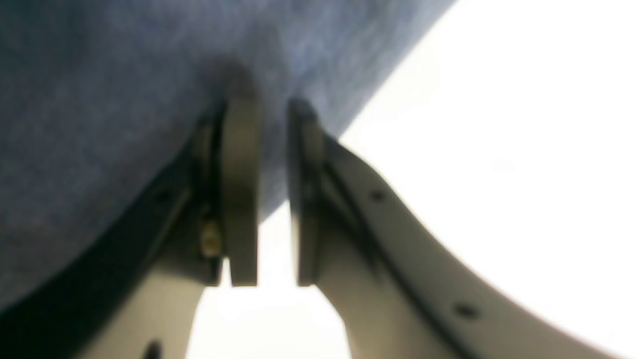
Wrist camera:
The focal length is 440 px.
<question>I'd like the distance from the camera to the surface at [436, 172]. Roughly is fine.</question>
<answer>7 in or so.</answer>
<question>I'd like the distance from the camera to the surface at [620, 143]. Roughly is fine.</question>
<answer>8 in or so.</answer>
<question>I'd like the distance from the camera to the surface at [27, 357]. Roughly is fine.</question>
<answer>2 in or so.</answer>
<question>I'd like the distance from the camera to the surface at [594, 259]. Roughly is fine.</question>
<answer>8 in or so.</answer>
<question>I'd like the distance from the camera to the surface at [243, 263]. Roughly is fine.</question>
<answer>4 in or so.</answer>
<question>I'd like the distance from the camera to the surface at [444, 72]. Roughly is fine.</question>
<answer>7 in or so.</answer>
